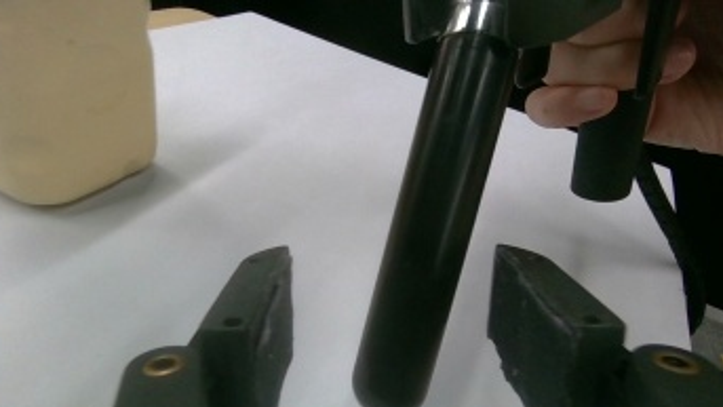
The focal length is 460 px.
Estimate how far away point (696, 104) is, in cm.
18.2
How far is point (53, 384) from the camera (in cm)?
16.0
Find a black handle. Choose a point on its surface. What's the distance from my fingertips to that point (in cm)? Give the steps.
Where the fingertips would meet: at (387, 283), depth ≈ 11.4 cm
Black handle: at (471, 79), depth ≈ 8.5 cm
Ahead = object depth - fingertip depth = 8.5 - 11.4 = -2.9 cm
Right of the fingertips ≈ 1.3 cm
Down from the fingertips ≈ -4.0 cm
Total distance = √(ahead² + right² + down²) = √((-2.9)² + 1.3² + (-4.0)²) = 5.1 cm
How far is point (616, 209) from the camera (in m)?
0.353
